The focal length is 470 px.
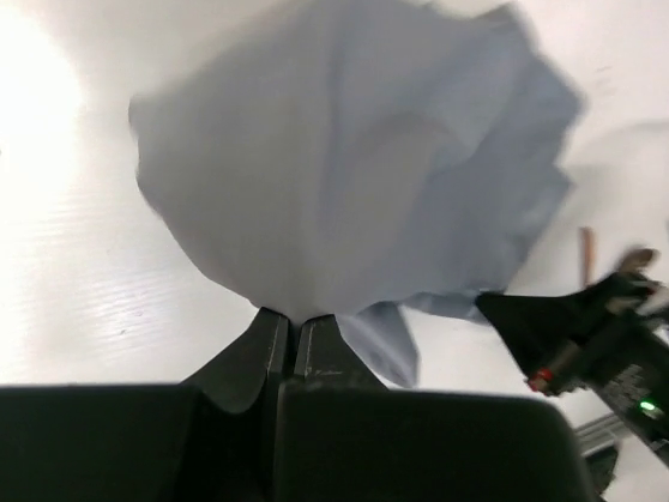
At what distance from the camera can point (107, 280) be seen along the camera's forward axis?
27.2 cm

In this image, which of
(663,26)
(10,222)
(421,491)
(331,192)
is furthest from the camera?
(663,26)

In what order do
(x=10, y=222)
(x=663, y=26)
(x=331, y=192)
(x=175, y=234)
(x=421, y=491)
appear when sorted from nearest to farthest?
(x=421, y=491) < (x=10, y=222) < (x=175, y=234) < (x=331, y=192) < (x=663, y=26)

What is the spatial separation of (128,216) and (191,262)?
0.048 m

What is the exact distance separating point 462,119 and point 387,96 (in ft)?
0.211

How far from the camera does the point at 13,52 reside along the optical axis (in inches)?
8.52

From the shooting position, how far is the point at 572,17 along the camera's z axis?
35.9 centimetres

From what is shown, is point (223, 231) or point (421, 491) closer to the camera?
point (421, 491)

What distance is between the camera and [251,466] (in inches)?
2.38

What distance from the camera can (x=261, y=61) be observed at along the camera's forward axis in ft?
0.871

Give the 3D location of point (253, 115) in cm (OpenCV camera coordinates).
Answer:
(-4.7, -7.9, 27.2)

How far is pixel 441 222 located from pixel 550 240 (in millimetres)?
140

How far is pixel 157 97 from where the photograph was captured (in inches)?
9.86

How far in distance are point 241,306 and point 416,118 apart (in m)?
0.174

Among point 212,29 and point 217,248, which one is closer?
point 212,29

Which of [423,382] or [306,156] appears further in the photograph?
[423,382]

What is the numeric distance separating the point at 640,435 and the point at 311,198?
25.7 cm

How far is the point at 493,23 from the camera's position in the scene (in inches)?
12.91

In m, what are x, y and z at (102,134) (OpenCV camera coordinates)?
(-0.124, -0.062, 0.245)

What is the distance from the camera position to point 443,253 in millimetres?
371

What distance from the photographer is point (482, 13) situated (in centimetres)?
32.3

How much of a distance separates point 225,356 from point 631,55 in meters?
0.449

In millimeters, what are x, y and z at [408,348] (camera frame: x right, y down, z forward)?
(58, 77, 377)
